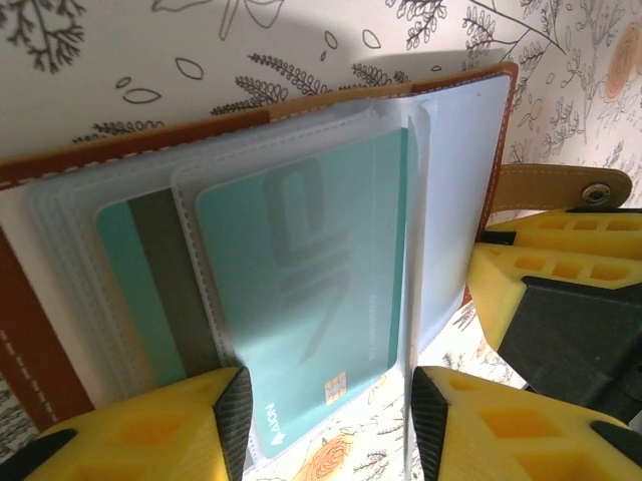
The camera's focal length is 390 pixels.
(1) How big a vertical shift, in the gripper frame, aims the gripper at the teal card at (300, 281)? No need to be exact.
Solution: 1 in up
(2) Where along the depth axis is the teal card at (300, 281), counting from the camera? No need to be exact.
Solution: 4 in
